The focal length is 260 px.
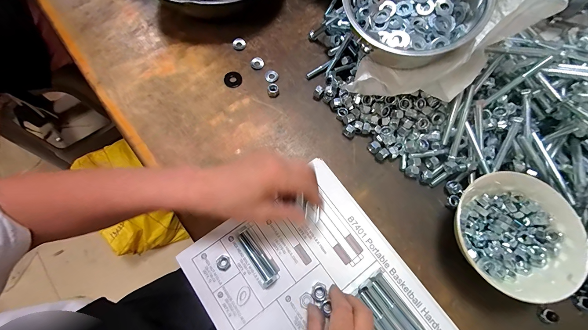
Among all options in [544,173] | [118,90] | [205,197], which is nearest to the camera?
[205,197]

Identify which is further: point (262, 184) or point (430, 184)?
point (430, 184)

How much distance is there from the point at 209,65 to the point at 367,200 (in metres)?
0.339

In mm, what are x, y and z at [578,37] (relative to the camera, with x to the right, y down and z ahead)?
(377, -168, 345)

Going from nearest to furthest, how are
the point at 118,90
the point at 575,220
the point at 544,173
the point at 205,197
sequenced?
the point at 205,197 → the point at 575,220 → the point at 544,173 → the point at 118,90

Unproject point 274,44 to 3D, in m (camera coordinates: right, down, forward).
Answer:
(-0.034, -0.216, 0.468)

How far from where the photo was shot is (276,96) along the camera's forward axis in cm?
42.9

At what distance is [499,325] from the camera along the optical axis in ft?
1.093

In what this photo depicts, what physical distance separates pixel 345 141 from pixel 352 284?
0.204 metres

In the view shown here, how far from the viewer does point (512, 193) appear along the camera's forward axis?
1.122 ft

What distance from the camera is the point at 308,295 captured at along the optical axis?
32.0 cm

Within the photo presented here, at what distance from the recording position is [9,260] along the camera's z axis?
9.41 inches

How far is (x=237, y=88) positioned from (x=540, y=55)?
0.425m

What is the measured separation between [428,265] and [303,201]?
0.653ft

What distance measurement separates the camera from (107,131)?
100.5 cm

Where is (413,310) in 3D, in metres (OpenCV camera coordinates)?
(0.147, 0.178, 0.320)

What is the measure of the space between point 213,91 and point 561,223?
19.99 inches

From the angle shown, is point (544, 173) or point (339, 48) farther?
point (339, 48)

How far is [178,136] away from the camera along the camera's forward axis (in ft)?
1.296

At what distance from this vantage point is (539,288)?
11.77 inches

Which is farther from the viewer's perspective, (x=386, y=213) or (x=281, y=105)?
(x=281, y=105)

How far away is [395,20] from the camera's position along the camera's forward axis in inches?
14.35

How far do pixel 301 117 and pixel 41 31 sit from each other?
2.168 feet
